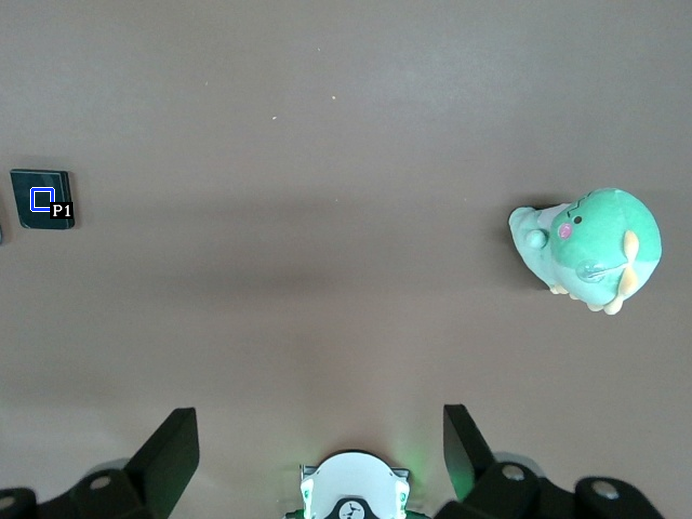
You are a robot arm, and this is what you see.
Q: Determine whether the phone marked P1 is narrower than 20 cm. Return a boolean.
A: True
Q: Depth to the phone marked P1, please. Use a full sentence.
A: Relative to the camera, the phone marked P1 sits at a depth of 58.8 cm.
